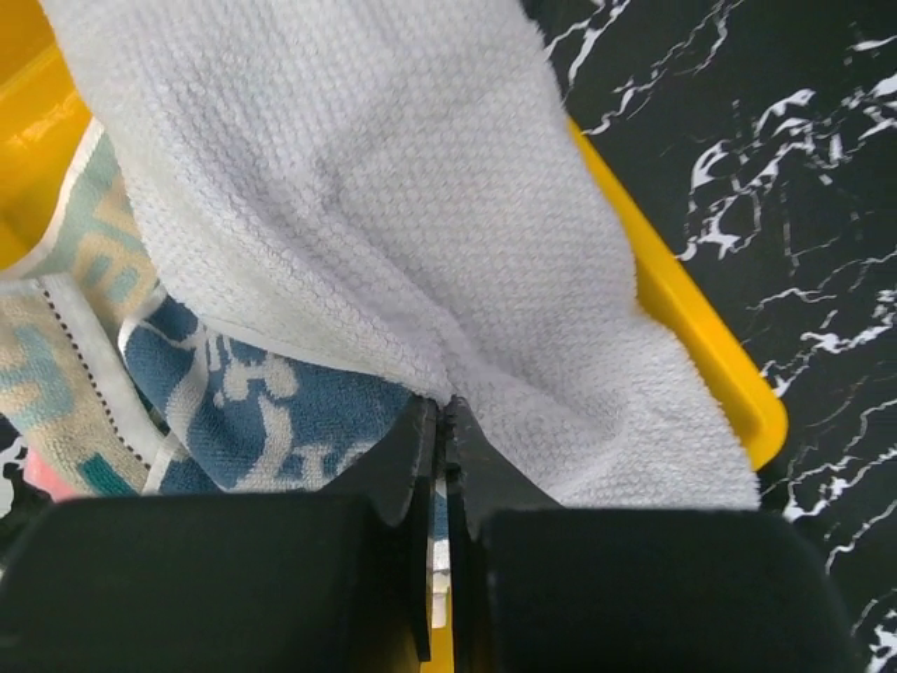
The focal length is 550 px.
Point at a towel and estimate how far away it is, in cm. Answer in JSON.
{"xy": [362, 192], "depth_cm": 17.2}
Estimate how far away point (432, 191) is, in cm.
17.9
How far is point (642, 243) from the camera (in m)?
0.224
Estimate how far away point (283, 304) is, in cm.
16.0
